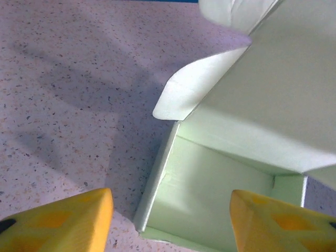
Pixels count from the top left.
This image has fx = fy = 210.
### Is the tray @ [209, 194] less than 7 cm from where the fingers end?
No.

